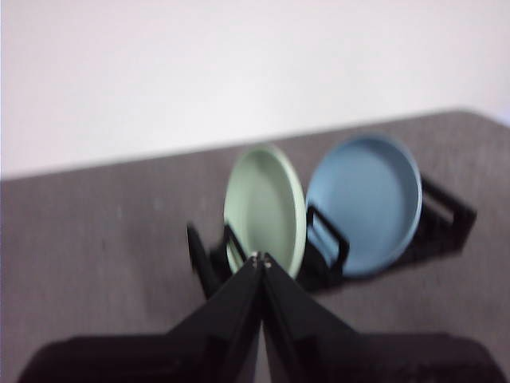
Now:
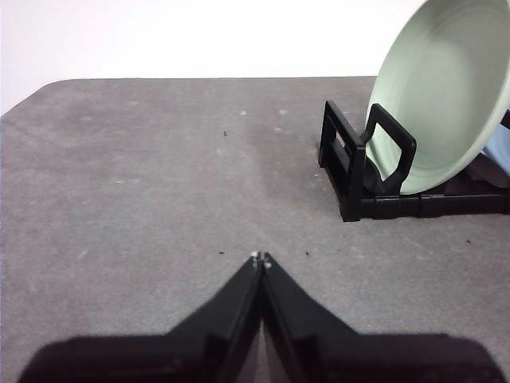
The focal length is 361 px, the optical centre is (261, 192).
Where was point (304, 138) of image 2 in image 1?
[176, 234]
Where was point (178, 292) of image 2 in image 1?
out of view
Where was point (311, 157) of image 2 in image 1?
[183, 257]
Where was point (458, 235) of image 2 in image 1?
hidden
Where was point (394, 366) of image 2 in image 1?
on the gripper
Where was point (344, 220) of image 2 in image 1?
hidden
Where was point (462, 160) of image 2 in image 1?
hidden
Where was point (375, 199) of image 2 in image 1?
hidden
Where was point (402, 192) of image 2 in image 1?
hidden
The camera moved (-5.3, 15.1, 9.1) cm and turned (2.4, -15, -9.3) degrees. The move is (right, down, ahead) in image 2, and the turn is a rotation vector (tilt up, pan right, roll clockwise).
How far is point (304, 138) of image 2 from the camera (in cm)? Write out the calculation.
Same point in image 1: (176, 234)
Lens distortion: small
Corrected for the turn = (176, 234) rotated by (-2.4, 15, 9.3) degrees = (265, 242)
Parallax in y = 242 − 138 = 104 px
Pixels from centre = 242 − 192 = 50 px
Depth = (focal length × move down − pixels from centre × move ahead) ÷ parallax = (361 × 15.1 − 50 × 9.1) ÷ 104 = (5451.1 − 455) ÷ 104 = 4996.1 ÷ 104 = 48.0 cm
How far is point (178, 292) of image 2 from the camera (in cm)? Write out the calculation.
Same point in image 1: out of view, so can't triangulate
Estimated depth ≈ 26.5 cm
